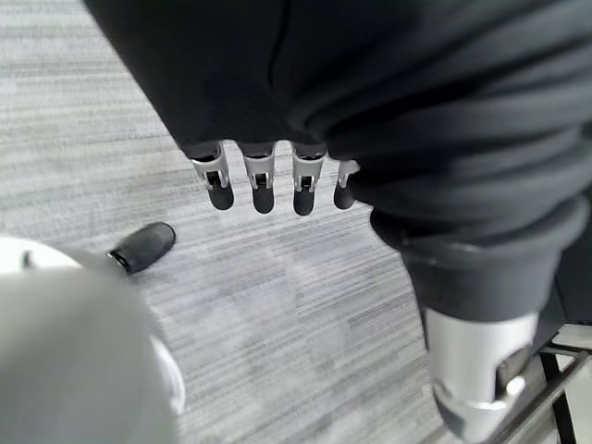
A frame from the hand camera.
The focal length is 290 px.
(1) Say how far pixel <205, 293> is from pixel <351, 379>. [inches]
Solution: 17.3 in
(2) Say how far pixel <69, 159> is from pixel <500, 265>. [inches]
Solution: 27.1 in
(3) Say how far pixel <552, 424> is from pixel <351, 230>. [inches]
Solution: 46.5 in
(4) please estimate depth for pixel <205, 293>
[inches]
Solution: 24.4 in
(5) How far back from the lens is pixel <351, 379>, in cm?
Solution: 75.9 cm
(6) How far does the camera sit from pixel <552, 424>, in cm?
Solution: 112.5 cm
